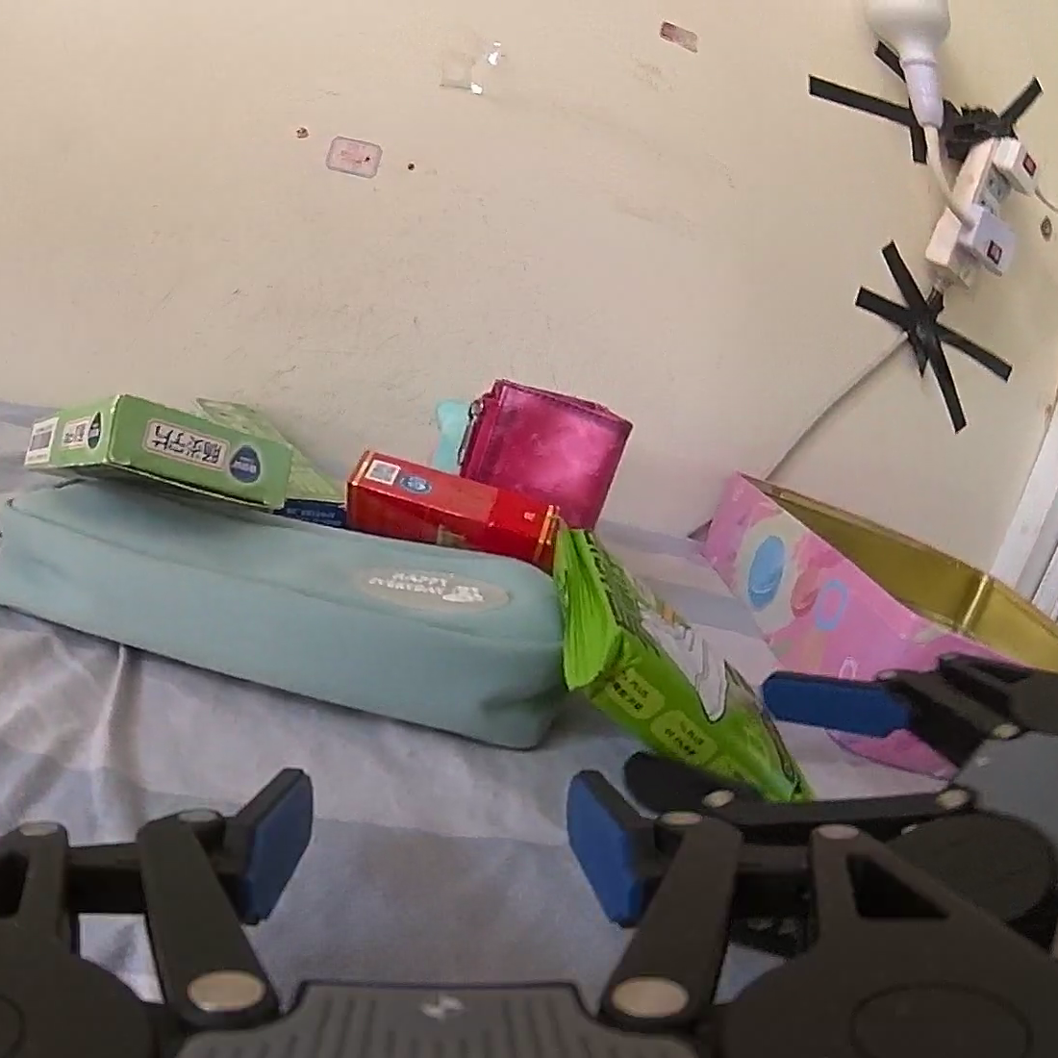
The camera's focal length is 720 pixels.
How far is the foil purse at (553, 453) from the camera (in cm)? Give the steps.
True span ~ 7.1 cm
Edge pixels: (466, 421), (614, 475)
Span in pixels = sqrt((614 - 466)**2 + (475 - 421)**2) = 158 px
Distance from the camera = focal length * true span / span in pixels = 720 * 7.1 / 158 = 32.4 cm
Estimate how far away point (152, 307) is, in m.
0.42
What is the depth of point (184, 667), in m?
0.22
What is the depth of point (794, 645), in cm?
34.3
